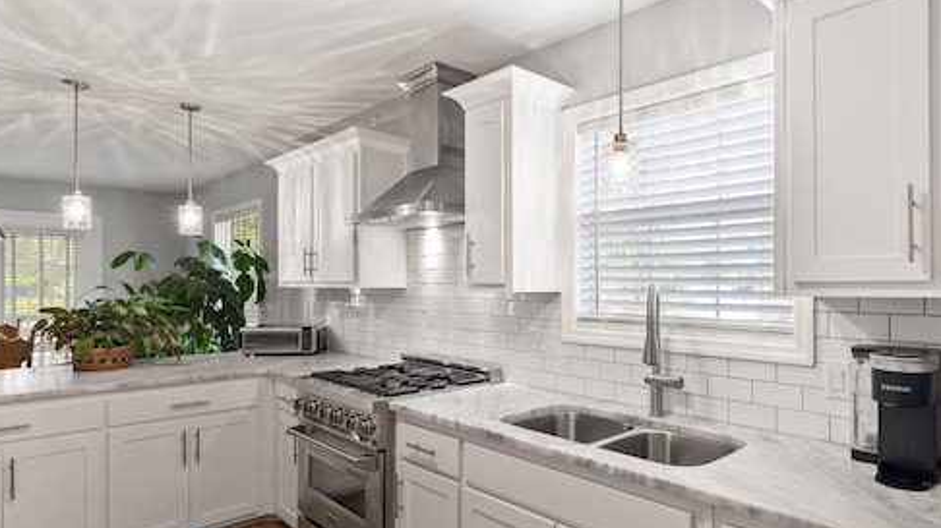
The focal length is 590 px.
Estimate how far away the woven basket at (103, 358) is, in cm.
337.7
